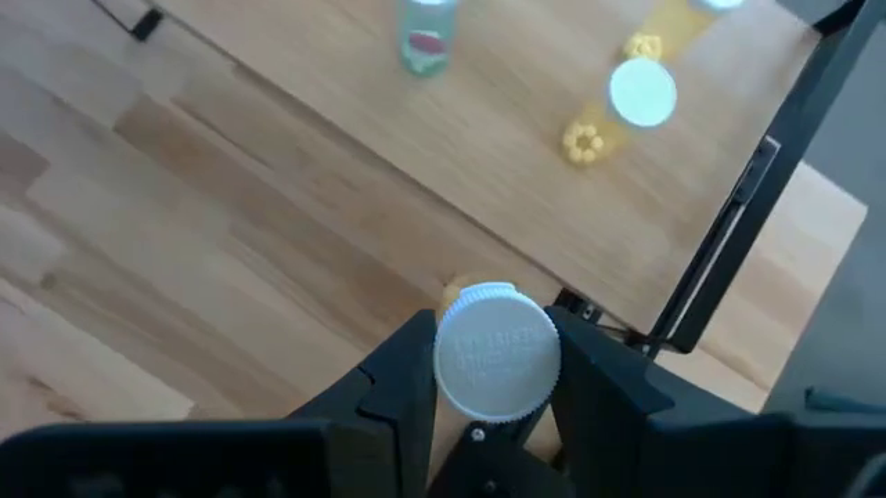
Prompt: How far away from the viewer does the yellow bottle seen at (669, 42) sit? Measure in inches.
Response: Around 8.5 inches

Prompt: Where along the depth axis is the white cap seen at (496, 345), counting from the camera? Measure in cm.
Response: Around 9.0 centimeters

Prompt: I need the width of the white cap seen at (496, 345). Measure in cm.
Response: Around 2.6 centimeters

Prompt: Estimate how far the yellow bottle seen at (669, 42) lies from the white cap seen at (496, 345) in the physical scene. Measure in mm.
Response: Around 198 millimeters

